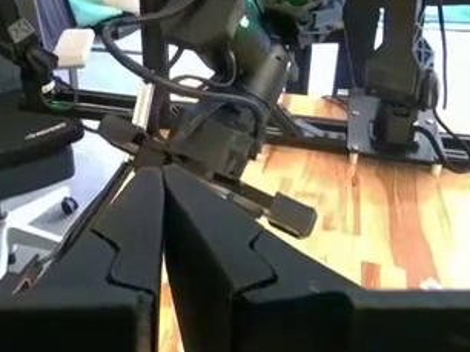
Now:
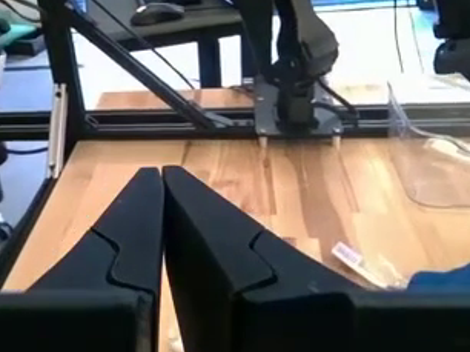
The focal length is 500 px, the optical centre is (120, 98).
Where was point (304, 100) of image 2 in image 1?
[406, 121]
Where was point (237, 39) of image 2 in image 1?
[334, 47]
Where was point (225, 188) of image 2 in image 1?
[306, 200]
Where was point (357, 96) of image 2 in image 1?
[459, 124]
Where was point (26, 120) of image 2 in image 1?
[109, 102]
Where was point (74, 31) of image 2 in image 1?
hidden
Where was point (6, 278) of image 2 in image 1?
hidden
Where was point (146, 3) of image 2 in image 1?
hidden
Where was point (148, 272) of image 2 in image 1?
on the gripper
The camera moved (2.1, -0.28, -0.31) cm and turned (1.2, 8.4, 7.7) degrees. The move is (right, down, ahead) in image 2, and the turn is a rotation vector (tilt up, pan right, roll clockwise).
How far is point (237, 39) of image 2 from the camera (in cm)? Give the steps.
Match in image 1: (334, 47)
Lens distortion: small
Corrected for the turn = (334, 47) rotated by (-1.2, -8.4, -7.7) degrees = (244, 38)
Disparity in x = 244 - 237 = 7 px, too small to triangulate
Estimated depth: about 117.8 cm
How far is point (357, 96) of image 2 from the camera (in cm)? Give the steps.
Match in image 1: (459, 124)
Lens distortion: small
Corrected for the turn = (459, 124) rotated by (-1.2, -8.4, -7.7) degrees = (362, 95)
Disparity in x = 362 - 357 = 5 px, too small to triangulate
Estimated depth: about 84.6 cm
